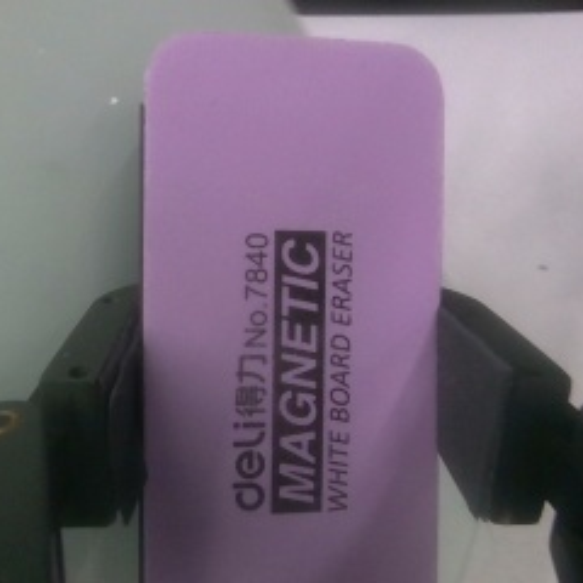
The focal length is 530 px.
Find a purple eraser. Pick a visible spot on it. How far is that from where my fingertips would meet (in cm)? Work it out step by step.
Where the fingertips would meet: pixel (276, 326), depth: about 11.4 cm
Purple eraser: pixel (292, 122), depth: about 8.0 cm
Ahead = object depth - fingertip depth = 8.0 - 11.4 = -3.4 cm
Right of the fingertips: about 0.0 cm
Down from the fingertips: about -3.3 cm
Distance = sqrt(ahead^2 + right^2 + down^2) = sqrt((-3.4)^2 + 0.0^2 + (-3.3)^2) = 4.7 cm
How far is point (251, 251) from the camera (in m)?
0.08
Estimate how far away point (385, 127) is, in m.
0.08
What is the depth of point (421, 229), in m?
0.08
